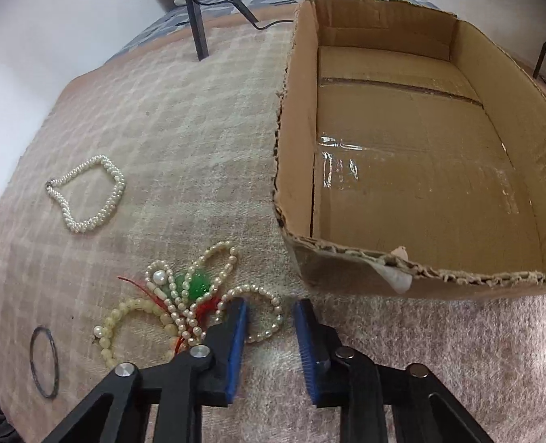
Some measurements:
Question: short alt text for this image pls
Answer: Gripper near beaded jewelry on a cloth-covered table

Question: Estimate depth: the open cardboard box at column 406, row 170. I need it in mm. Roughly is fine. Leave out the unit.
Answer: 129

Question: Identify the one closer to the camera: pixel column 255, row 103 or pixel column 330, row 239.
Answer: pixel column 330, row 239

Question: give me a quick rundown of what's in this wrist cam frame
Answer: A table covered with a beige woven cloth has several strings of beads and a dark ring on the left, with an open cardboard box on the right. The gripper's black and blue jaws reach in from the bottom edge, close to a tangle of beads with some red and green in it.

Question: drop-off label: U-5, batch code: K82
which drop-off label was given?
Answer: U-5

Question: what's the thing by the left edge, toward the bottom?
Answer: It's a thin dark ring, possibly a bangle or hair tie.

